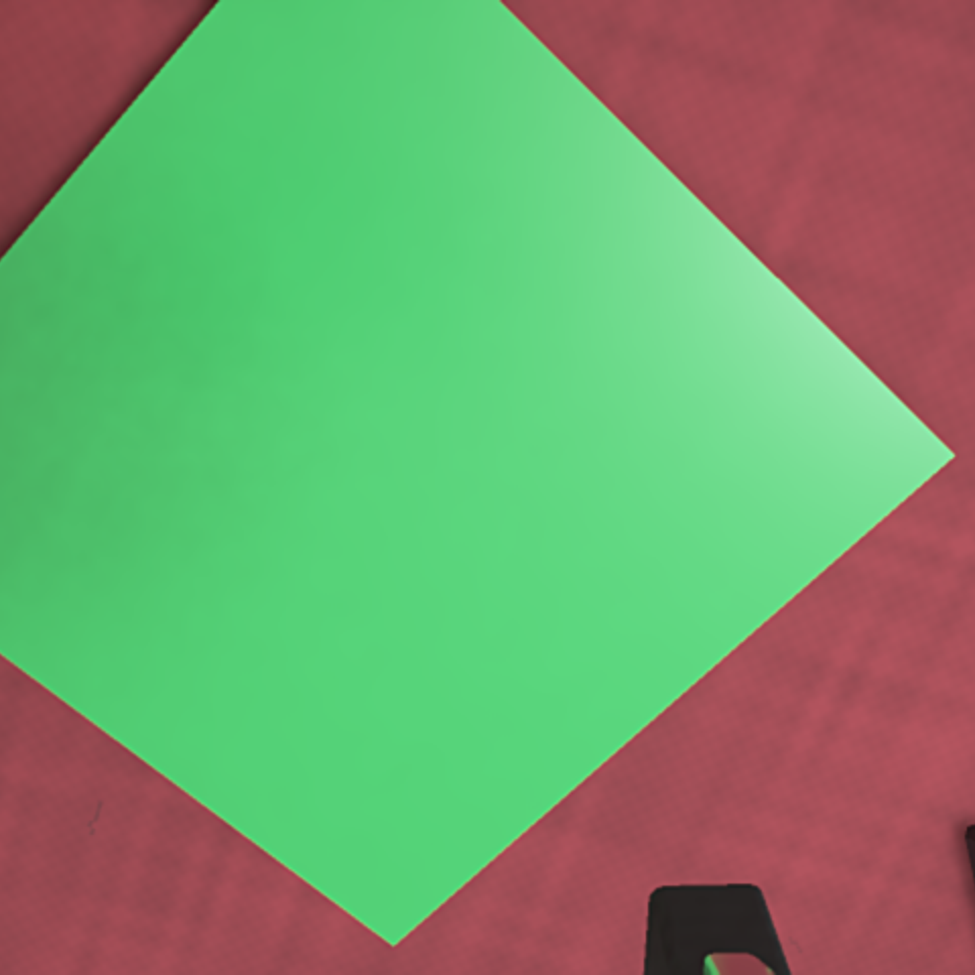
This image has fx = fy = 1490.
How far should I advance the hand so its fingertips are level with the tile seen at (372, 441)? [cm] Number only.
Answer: 8.9
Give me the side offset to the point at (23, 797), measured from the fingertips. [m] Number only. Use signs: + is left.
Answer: +0.042
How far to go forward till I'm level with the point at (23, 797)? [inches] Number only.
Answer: 3.5
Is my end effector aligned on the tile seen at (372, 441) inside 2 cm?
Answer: yes
